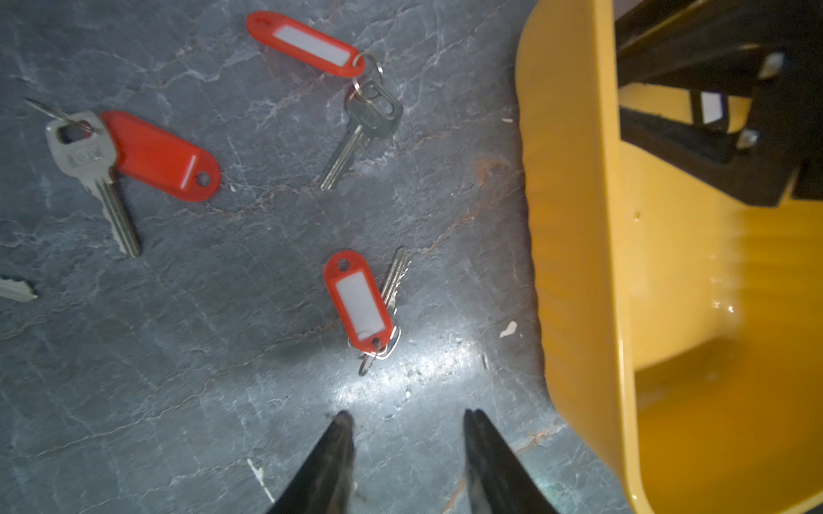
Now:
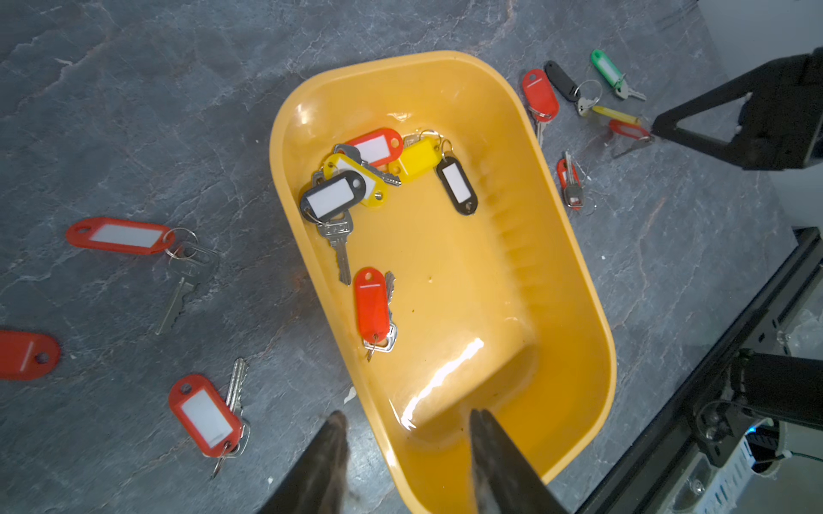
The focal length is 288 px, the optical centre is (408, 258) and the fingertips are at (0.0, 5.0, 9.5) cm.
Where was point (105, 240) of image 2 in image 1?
[289, 42]
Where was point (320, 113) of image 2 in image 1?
out of view
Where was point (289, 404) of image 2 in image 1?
[443, 318]
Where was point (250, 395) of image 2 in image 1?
[406, 294]
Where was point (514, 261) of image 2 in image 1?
[745, 226]
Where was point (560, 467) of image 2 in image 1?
out of view
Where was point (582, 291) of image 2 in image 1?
out of view
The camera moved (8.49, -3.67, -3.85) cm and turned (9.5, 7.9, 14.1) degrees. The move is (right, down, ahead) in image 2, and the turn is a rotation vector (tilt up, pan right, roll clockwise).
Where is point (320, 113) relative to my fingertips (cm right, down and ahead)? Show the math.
In image 1: out of view, so can't triangulate
Estimated depth ≈ 16.8 cm
Right of the camera ≈ -5.2 cm
Down from the camera ≈ -7.9 cm
Offset = (right, down, depth) - fingertips = (-5.2, -7.9, 16.8) - (0.0, 5.0, 9.5) = (-5.2, -12.9, 7.3) cm
Between the fingers? no
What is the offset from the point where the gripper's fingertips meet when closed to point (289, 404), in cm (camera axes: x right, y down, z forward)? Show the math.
In image 1: (443, 318)
Lens distortion: small
Corrected for the turn = (443, 318) rotated by (-9.5, -7.9, -14.1) degrees = (424, 363)
Shift in x = 424 - 289 = 135 px
Pixels from centre = 424 - 408 = 16 px
Depth = (focal length * move right - pixels from centre * move ahead) / shift = (288 * 8.49 - 16 * (-3.85)) / 135 = (2445.12 - (-61.6)) / 135 = 2506.72 / 135 = 18.6 cm
Right of the camera ≈ -7.7 cm
Down from the camera ≈ 8.8 cm
Offset = (right, down, depth) - fingertips = (-7.7, 8.8, 18.6) - (0.0, 5.0, 9.5) = (-7.7, 3.8, 9.1) cm
Between the fingers? no
